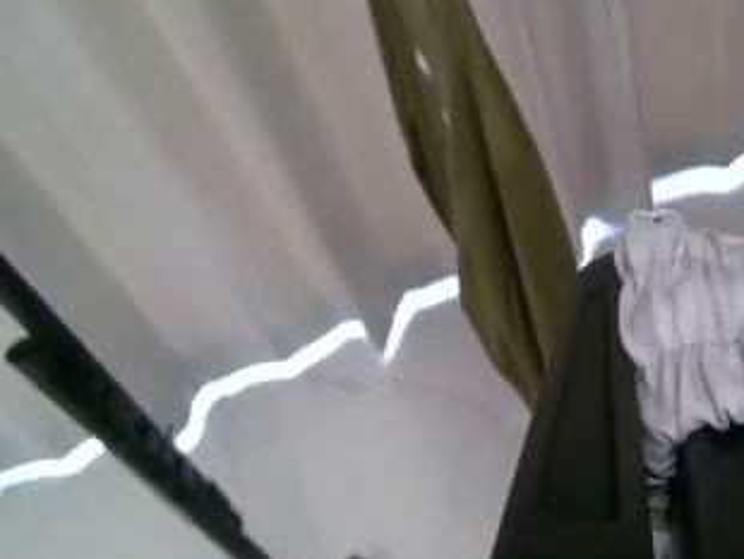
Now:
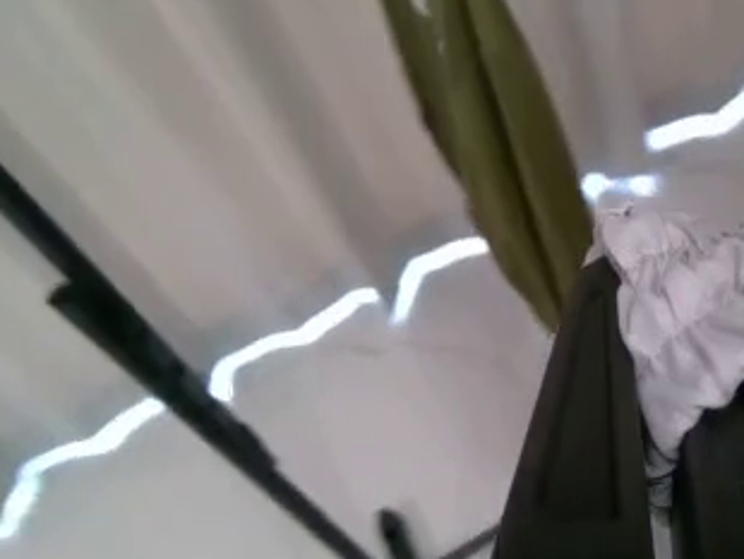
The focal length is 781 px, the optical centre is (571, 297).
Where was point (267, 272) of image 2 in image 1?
[256, 300]
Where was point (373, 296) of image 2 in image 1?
[361, 331]
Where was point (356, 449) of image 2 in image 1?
[331, 491]
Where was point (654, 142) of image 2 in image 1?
[659, 193]
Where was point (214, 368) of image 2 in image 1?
[195, 397]
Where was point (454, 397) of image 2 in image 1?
[437, 443]
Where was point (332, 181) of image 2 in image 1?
[329, 213]
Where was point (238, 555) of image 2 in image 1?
out of view
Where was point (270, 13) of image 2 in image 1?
[278, 43]
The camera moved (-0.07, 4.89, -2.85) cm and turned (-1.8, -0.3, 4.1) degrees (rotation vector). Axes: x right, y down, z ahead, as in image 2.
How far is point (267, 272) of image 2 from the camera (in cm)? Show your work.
Match in image 1: (256, 300)
Lens distortion: small
Corrected for the turn = (256, 300) rotated by (1.8, 0.3, -4.1) degrees = (261, 298)
Parallax in y = 298 - 272 = 26 px
Pixels from centre = 298 - 297 = 1 px
Depth = (focal length · move down - pixels from centre · move ahead) / parallax = (781 · 4.89 - 1 · (-2.85)) / 26 = (3819.09 - (-2.85)) / 26 = 3821.94 / 26 = 147.0 cm
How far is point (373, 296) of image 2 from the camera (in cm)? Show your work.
Match in image 1: (361, 331)
Lens distortion: small
Corrected for the turn = (361, 331) rotated by (1.8, 0.3, -4.1) degrees = (368, 321)
Parallax in y = 321 - 296 = 25 px
Pixels from centre = 321 - 297 = 24 px
Depth = (focal length · move down - pixels from centre · move ahead) / parallax = (781 · 4.89 - 24 · (-2.85)) / 25 = (3819.09 - (-68.4)) / 25 = 3887.49 / 25 = 155.5 cm
